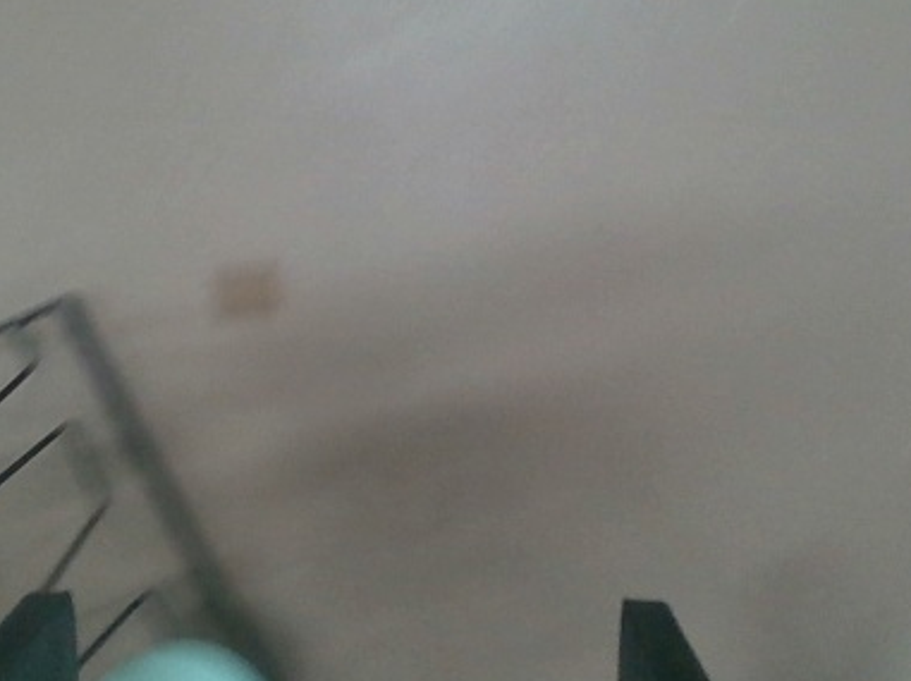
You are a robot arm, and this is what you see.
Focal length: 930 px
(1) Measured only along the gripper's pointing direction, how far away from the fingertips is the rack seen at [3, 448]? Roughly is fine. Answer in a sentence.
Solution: Along the gripper's pointing direction, the rack seen at [3, 448] lies ahead of the fingertips by 26 centimetres.
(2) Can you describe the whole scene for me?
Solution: A blurry, plain greyish surface with soft shadows fills most of the view, with a small tan square on it left of centre. At the lower left is part of a dark wire rack, with a rounded turquoise object at the bottom edge. Two dark gripper fingers poke in from the bottom, one at the left corner and one right of centre.
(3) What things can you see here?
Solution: Dark wire rack, rounded turquoise object, small tan square, gripper fingers, pale surface
